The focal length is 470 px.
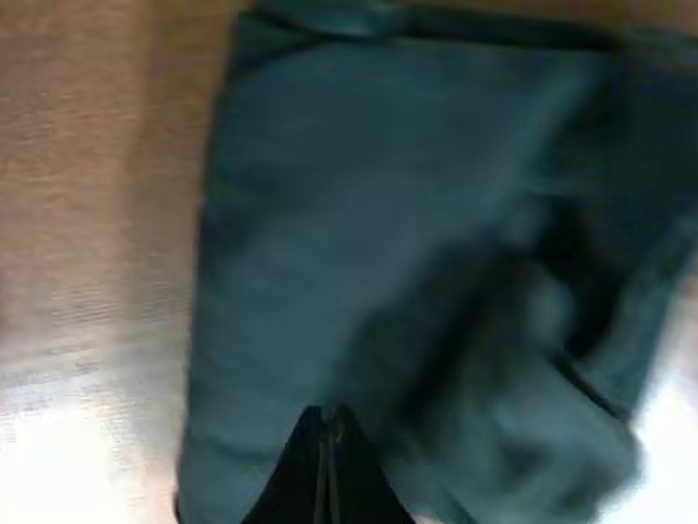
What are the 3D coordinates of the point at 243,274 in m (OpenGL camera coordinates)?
(-0.042, -0.005, -0.188)

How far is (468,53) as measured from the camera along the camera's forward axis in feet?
0.57

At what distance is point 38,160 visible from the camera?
17.1 cm

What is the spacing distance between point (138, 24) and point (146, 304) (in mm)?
106

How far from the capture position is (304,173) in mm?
182

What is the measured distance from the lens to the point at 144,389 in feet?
0.67

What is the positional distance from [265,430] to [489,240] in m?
0.13

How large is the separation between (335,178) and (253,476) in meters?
0.14

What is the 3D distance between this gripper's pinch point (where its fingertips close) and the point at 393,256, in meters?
0.11

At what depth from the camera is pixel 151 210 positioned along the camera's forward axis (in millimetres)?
181

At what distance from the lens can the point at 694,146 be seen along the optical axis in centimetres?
18.8

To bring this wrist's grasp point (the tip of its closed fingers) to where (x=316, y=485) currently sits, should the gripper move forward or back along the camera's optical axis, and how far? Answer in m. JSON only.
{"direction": "back", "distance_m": 0.031}

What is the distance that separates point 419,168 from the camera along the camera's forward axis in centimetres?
18.7

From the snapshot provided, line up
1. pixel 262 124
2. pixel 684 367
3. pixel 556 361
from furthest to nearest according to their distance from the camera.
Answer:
1. pixel 684 367
2. pixel 556 361
3. pixel 262 124

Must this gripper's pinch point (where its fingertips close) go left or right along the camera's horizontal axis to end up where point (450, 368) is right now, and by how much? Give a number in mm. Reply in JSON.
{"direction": "right", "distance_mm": 48}

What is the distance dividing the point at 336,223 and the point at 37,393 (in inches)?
5.91

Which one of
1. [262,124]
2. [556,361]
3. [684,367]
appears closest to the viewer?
[262,124]

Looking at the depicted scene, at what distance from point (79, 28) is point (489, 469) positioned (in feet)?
0.78

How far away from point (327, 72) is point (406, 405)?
14.4 cm

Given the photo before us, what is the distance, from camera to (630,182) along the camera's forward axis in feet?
0.63

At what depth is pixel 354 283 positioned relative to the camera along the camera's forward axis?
198 mm

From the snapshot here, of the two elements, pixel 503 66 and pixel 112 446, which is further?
pixel 112 446

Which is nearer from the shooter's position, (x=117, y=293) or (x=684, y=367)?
(x=117, y=293)

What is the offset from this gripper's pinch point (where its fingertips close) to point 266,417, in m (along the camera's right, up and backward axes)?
(-0.032, -0.034, -0.111)

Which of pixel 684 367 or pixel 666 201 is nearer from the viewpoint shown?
pixel 666 201

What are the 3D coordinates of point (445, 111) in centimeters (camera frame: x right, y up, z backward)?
(3.7, 5.7, -18.1)

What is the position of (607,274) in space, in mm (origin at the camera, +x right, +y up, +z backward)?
(108, -5, -201)
